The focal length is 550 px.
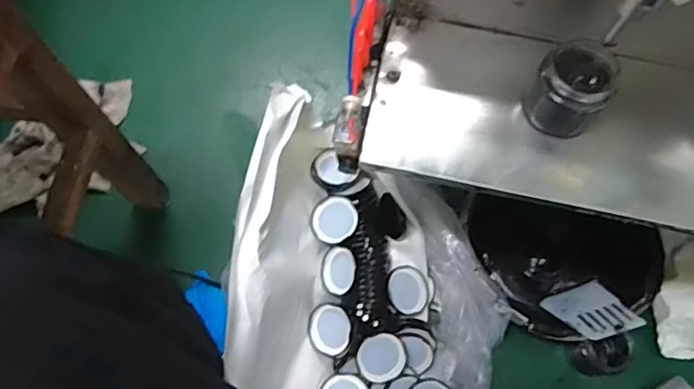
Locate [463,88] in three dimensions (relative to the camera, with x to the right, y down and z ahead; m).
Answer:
(0.113, -0.103, 0.536)

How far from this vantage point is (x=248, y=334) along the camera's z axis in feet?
1.933

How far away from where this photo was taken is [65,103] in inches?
20.62

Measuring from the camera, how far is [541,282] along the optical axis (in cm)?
74.2

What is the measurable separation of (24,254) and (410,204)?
462 mm

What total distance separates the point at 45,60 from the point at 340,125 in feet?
0.876

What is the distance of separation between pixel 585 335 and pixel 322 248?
348 millimetres

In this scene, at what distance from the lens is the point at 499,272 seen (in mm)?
775

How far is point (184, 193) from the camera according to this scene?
831mm

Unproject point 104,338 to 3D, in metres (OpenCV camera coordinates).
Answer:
(-0.189, 0.112, 0.430)

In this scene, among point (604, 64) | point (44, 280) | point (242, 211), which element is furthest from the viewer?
point (242, 211)

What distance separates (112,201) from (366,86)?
18.76 inches

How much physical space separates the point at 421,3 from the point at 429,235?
1.005 feet

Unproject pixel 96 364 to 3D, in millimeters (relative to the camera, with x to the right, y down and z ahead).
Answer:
(-194, 132, 427)

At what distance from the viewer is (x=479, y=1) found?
0.538 metres

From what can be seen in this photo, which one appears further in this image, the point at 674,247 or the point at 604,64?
the point at 674,247

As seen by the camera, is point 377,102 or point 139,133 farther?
point 139,133

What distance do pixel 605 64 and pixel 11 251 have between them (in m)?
0.473

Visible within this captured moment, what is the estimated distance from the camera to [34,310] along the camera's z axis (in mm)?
385

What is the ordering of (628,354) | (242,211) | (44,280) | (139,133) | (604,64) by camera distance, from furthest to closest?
(139,133)
(628,354)
(242,211)
(604,64)
(44,280)

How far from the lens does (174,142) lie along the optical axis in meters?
0.864

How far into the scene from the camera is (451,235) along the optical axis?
0.698 metres
